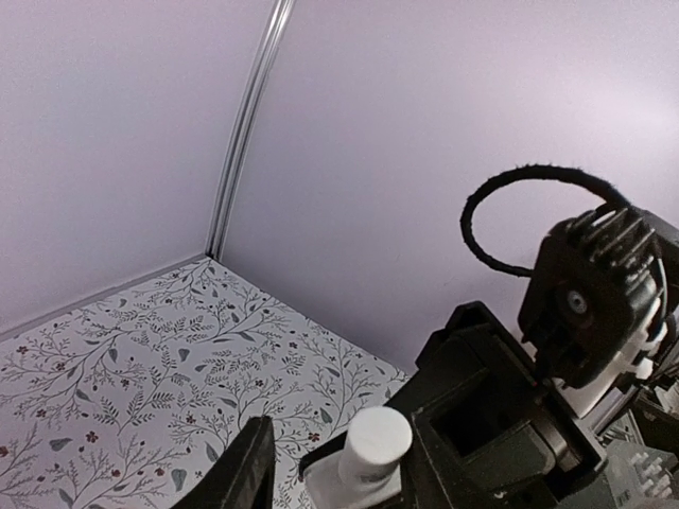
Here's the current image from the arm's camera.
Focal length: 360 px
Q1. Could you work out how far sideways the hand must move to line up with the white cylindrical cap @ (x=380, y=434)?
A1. Estimate: 1.0 centimetres to the right.

